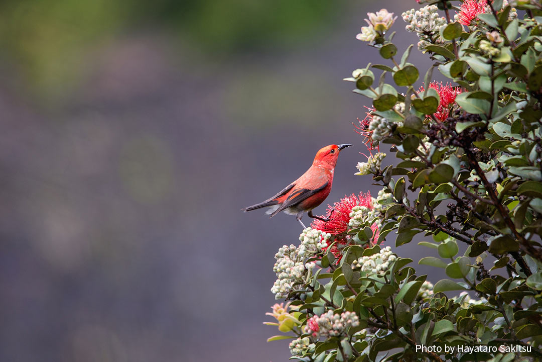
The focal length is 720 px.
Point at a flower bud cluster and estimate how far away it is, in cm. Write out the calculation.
Pixel: (295, 261)
Endpoints: (273, 293), (318, 230)
Size in pixels = √((318 − 273)² + (293 − 230)²) = 77 px
Actual size ≈ 7.4 cm
Depth = focal length × actual size ÷ size in pixels = 720 × 7.4 ÷ 77 = 69.2 cm
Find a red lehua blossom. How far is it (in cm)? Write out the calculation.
Pixel: (343, 221)
Endpoints: (323, 249), (367, 192)
Size in pixels = √((367 − 323)² + (249 − 192)²) = 72 px
Actual size ≈ 8.4 cm
Depth = focal length × actual size ÷ size in pixels = 720 × 8.4 ÷ 72 = 84.0 cm
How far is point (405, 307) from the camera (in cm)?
65.8
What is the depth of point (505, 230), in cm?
60.8
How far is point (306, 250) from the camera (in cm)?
69.7
